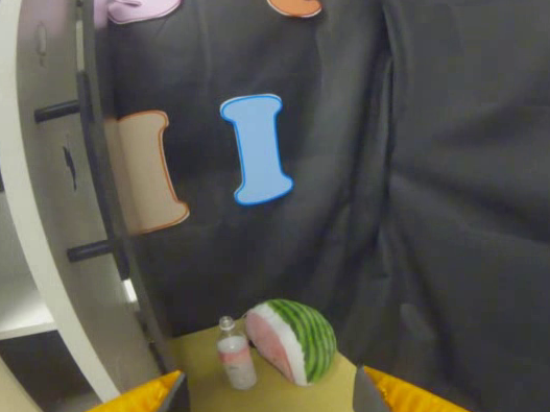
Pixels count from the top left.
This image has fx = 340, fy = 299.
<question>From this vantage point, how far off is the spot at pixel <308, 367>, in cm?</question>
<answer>Approximately 63.3 cm.</answer>
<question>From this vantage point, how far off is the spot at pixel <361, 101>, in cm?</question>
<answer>Approximately 83.9 cm.</answer>
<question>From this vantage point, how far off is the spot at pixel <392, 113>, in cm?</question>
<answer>Approximately 87.0 cm.</answer>
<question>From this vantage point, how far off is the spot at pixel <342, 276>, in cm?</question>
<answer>Approximately 102.2 cm.</answer>
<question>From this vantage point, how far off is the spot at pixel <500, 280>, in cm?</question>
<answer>Approximately 64.1 cm.</answer>
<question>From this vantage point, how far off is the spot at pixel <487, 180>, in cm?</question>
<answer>Approximately 63.9 cm.</answer>
